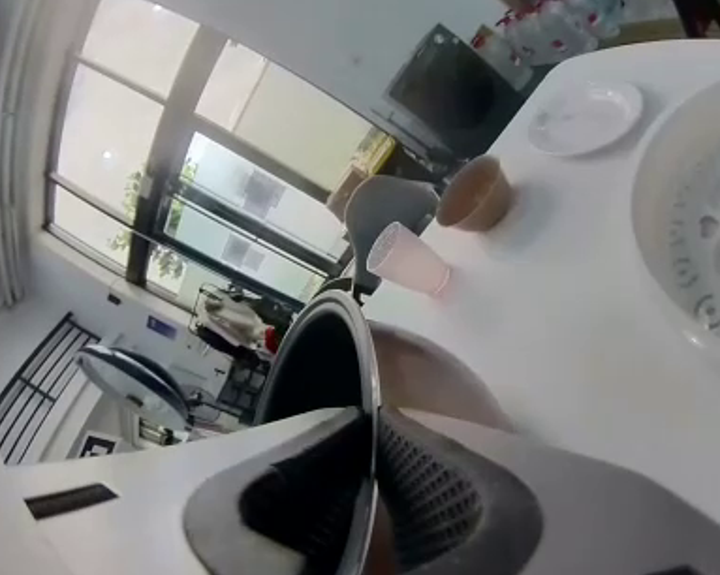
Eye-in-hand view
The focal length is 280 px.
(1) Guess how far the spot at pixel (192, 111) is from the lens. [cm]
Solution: From where the picture was taken, the spot at pixel (192, 111) is about 293.6 cm away.
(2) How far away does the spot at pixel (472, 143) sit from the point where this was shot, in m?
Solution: The estimated depth of the spot at pixel (472, 143) from the camera is 2.090 m.
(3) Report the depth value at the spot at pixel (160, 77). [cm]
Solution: The distance between the lens and the spot at pixel (160, 77) is 266.3 cm.
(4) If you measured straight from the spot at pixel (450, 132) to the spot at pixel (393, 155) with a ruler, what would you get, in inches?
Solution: The Euclidean distance from the spot at pixel (450, 132) to the spot at pixel (393, 155) measures 31.5 in.
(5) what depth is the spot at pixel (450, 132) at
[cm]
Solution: Seen from the camera, the spot at pixel (450, 132) lies at a depth of 205.0 cm.
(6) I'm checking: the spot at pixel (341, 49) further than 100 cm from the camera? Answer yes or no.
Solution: yes
